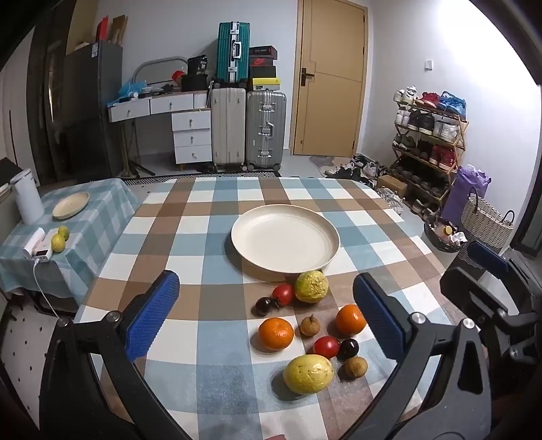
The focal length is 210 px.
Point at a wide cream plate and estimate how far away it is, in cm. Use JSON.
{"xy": [287, 239], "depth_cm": 39.8}
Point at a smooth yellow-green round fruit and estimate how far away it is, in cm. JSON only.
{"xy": [307, 373], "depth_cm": 15.3}
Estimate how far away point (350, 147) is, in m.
2.574
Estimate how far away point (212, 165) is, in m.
1.889
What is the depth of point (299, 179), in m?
0.668
